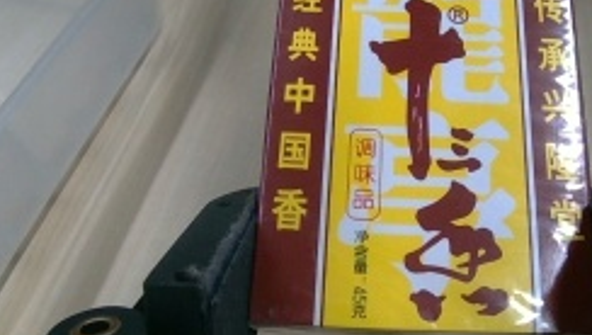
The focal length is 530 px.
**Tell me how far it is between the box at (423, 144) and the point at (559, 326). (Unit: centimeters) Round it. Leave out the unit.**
4

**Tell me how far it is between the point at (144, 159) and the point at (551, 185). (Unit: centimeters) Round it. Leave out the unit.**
17

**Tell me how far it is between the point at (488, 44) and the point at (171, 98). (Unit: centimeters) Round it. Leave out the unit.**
17

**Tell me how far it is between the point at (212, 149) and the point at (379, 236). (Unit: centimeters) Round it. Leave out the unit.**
14

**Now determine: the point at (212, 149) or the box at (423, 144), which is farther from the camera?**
point at (212, 149)

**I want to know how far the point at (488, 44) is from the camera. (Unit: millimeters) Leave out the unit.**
96

